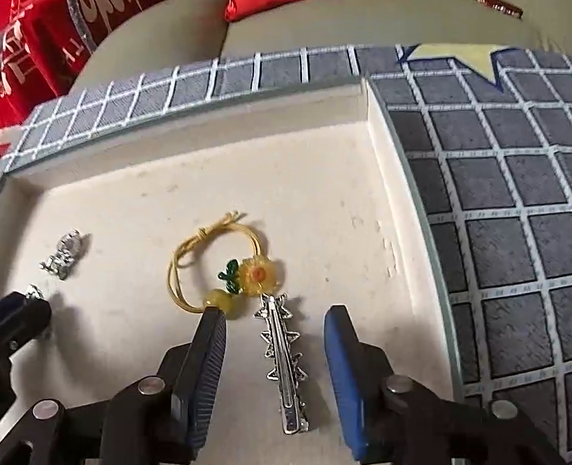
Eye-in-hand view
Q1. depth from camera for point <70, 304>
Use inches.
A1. 7.3

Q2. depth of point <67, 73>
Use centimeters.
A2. 61.8

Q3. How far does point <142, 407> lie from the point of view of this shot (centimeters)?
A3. 6.8

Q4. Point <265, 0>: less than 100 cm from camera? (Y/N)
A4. Y

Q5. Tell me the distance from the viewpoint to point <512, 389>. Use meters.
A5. 0.123

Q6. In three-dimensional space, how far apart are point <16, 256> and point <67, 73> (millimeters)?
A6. 601

